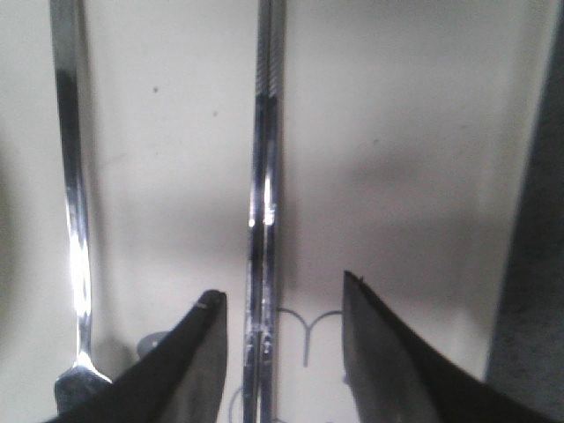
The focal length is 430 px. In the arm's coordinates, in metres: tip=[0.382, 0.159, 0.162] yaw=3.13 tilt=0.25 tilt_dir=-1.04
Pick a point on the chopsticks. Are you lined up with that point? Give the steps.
Chopsticks: at (265, 221)
Spot straight below the gripper: (304, 270)
Error right in the picture ≈ -0.014 m
Error up in the picture ≈ 0.019 m
Picture right, in the arm's axes = (cos(yaw), sin(yaw)) = (cos(3.13), sin(3.13)) = (-1.000, 0.012)
Picture up, in the arm's axes = (-sin(yaw), cos(yaw)) = (-0.012, -1.000)
Move = error right × picture right + error up × picture up = -0.014 × (-1.000, 0.012) + 0.019 × (-0.012, -1.000) = (0.014, -0.019) m
Goal = tip + move = (0.382, 0.159) + (0.014, -0.019) = (0.396, 0.140) m
Distance to move = √(0.014² + (-0.019)²) = 0.024 m
Lined up (within 0.02 m)? 0.024 ≥ 0.02, so no
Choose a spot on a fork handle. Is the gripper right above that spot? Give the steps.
Fork handle: at (73, 195)
Spot straight below the gripper: (304, 270)
Error right in the picture ≈ -0.083 m
Error up in the picture ≈ 0.030 m
Picture right, in the arm's axes = (cos(yaw), sin(yaw)) = (cos(3.13), sin(3.13)) = (-1.000, 0.012)
Picture up, in the arm's axes = (-sin(yaw), cos(yaw)) = (-0.012, -1.000)
Move = error right × picture right + error up × picture up = -0.083 × (-1.000, 0.012) + 0.030 × (-0.012, -1.000) = (0.083, -0.031) m
Goal = tip + move = (0.382, 0.159) + (0.083, -0.031) = (0.465, 0.128) m
Distance to move = √(0.083² + (-0.031)²) = 0.089 m
Lined up (within 0.02 m)? 0.089 ≥ 0.02, so no
